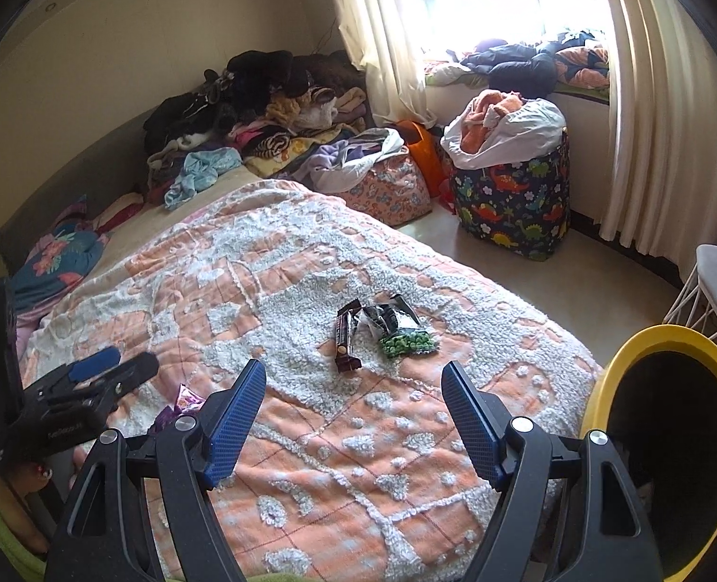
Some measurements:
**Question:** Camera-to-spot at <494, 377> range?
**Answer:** 22.0 centimetres

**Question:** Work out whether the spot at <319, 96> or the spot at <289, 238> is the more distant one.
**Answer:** the spot at <319, 96>

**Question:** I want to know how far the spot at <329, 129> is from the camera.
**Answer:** 151.5 centimetres

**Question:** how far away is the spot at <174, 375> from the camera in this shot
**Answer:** 26.7 centimetres

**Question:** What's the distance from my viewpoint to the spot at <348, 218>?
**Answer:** 46.5 centimetres

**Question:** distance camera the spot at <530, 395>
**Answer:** 20.1 centimetres

